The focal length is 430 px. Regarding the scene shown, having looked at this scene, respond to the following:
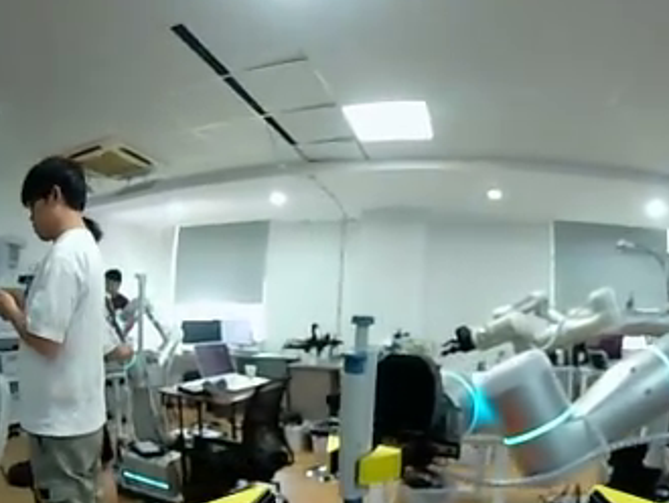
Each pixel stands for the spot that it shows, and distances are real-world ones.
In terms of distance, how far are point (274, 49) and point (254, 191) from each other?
2440 mm

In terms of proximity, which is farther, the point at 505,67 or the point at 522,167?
the point at 522,167

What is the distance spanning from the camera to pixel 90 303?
1.105 metres

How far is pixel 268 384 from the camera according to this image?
2.336 meters

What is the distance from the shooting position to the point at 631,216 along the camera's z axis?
4152 millimetres

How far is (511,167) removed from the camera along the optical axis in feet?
11.596

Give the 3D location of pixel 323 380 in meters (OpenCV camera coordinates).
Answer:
(-0.124, 1.202, 3.947)

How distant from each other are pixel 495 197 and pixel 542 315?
221.0 cm

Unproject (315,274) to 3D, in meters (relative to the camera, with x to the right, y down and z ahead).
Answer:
(-0.238, 0.284, 5.354)

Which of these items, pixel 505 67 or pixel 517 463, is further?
pixel 505 67

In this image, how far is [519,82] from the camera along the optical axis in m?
2.374

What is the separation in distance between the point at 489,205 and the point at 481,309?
1217mm

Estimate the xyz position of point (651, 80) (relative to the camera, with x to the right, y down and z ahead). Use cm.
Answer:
(178.3, -115.8, 193.5)

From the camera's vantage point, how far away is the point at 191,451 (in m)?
2.281

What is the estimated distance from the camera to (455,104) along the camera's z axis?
2793 millimetres

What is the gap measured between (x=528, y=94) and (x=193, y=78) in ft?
7.022

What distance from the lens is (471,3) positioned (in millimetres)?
1763

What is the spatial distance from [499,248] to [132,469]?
4406mm

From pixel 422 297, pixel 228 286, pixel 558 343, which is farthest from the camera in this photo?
pixel 228 286

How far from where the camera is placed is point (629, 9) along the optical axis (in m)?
1.460

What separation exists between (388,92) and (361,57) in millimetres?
442

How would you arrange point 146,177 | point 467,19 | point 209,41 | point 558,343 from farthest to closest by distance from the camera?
point 146,177 → point 209,41 → point 467,19 → point 558,343
